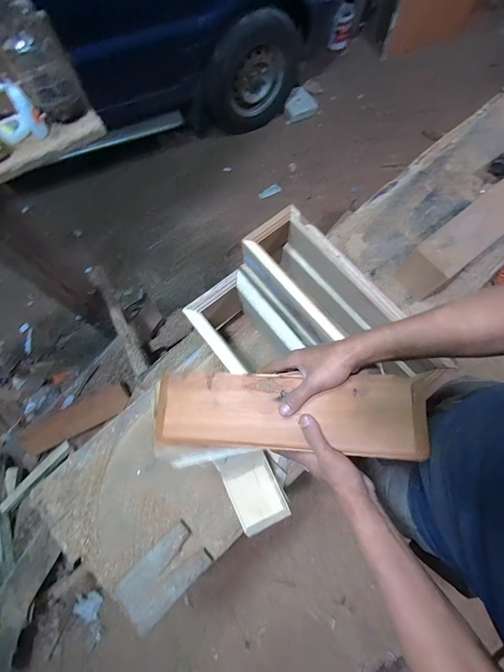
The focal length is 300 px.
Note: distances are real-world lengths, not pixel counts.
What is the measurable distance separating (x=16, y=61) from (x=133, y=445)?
731 mm

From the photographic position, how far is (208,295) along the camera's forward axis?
2.145 feet

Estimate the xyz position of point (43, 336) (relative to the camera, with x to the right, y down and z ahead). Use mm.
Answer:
(-1180, 1, 1716)

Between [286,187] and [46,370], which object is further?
[286,187]

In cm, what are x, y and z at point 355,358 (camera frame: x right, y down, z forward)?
(13.7, 2.9, 40.1)

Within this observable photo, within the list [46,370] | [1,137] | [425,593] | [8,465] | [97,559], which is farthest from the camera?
[46,370]

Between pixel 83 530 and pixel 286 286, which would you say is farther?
pixel 83 530

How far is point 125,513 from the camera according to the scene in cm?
74.8

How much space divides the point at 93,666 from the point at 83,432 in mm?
842

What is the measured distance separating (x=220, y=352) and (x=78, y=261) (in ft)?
4.965

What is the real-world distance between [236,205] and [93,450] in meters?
1.759

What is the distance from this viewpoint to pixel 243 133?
6.874 feet

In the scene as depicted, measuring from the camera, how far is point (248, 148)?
2058 mm

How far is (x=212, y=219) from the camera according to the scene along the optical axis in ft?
6.374

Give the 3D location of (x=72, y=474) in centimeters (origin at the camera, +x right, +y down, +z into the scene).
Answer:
(-46.1, 35.6, 77.9)

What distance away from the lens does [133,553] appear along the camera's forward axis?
71.7cm

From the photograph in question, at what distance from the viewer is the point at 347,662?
1.125m

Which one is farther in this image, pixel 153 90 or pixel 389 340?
pixel 153 90

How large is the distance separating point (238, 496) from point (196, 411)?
12.28 inches

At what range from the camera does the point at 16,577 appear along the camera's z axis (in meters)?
1.023

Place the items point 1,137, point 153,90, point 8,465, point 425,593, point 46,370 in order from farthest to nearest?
point 153,90 → point 46,370 → point 8,465 → point 1,137 → point 425,593

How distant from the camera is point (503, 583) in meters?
0.228

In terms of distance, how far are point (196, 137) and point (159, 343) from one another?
63.64 inches
